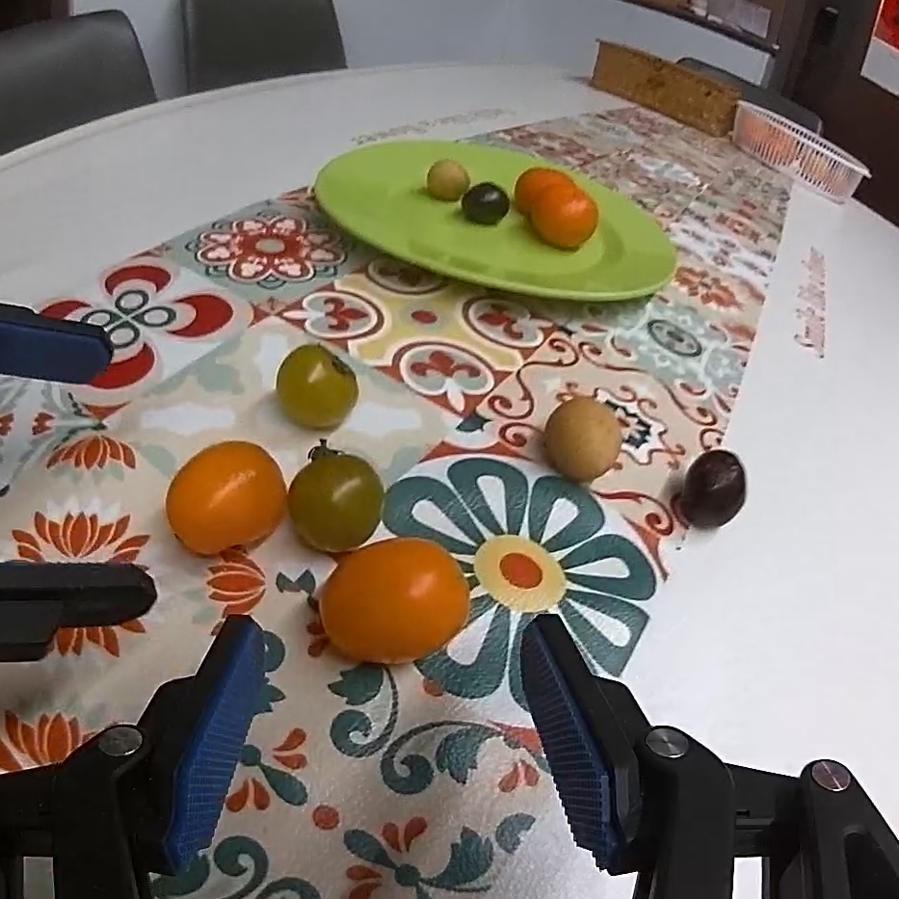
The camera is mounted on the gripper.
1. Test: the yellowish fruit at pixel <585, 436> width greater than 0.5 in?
yep
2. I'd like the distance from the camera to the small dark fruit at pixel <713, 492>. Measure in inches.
7.4 in
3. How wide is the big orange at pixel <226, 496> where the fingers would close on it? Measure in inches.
1.4 in
